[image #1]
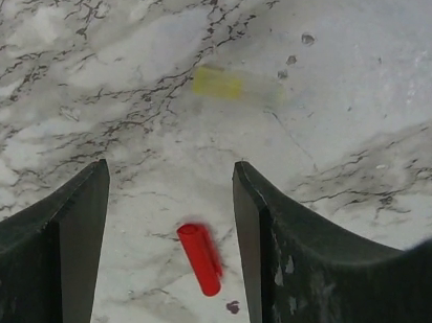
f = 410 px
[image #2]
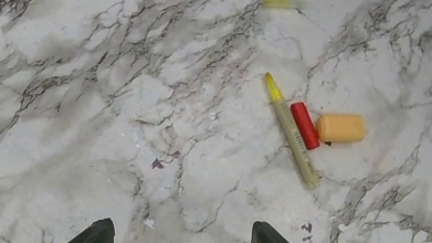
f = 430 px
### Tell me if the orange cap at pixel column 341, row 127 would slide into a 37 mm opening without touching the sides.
Yes

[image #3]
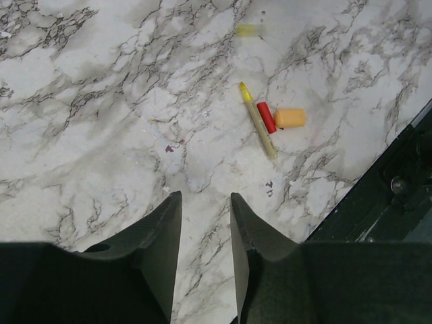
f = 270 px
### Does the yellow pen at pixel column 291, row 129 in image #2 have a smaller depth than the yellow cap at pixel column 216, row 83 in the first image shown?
No

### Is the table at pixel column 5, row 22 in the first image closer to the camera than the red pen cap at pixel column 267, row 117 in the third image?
Yes

